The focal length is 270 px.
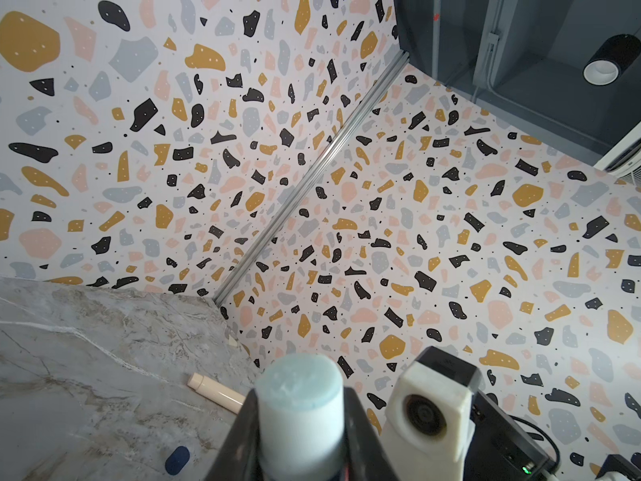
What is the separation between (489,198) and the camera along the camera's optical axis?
742mm

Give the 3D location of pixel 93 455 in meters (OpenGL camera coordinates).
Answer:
(-0.294, -0.259, -0.318)

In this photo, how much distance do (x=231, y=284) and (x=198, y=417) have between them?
452 millimetres

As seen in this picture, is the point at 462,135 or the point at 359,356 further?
the point at 462,135

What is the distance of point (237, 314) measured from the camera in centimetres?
87.6

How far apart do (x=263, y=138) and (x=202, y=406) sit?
1.885ft

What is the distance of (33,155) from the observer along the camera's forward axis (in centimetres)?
38.6

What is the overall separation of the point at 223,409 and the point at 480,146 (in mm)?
889

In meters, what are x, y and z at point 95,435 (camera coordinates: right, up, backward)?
(-0.307, -0.248, -0.337)

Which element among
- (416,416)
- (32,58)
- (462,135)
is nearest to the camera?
(416,416)

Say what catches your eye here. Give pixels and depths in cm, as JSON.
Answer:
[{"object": "dark blue cap", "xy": [176, 460], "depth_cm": 36.9}]

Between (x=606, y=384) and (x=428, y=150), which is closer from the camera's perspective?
(x=606, y=384)

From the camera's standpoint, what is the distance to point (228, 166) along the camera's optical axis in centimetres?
64.9

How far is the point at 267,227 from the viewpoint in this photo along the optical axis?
0.884 m

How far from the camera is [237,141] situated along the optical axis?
0.626m

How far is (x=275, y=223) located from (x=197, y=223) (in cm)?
26.6

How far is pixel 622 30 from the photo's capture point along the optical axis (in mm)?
2157

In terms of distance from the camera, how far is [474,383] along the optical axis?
13.3 cm
